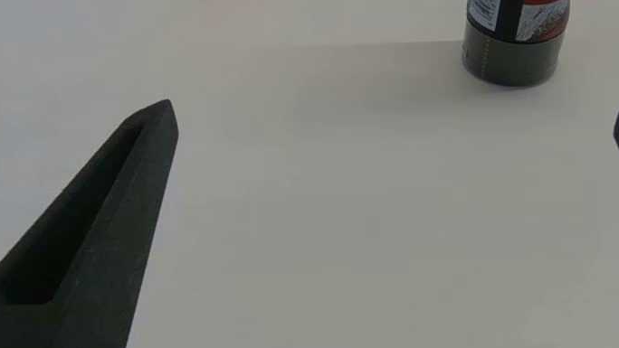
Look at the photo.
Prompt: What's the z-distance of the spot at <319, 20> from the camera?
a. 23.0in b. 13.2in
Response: b. 13.2in

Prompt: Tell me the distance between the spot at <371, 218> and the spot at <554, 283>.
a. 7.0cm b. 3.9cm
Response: a. 7.0cm

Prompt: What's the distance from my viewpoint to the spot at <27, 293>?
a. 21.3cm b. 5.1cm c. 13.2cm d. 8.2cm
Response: d. 8.2cm

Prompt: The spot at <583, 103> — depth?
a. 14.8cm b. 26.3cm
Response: b. 26.3cm

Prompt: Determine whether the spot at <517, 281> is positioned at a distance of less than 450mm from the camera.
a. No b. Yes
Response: b. Yes

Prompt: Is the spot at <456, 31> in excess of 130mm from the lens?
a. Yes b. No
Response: a. Yes

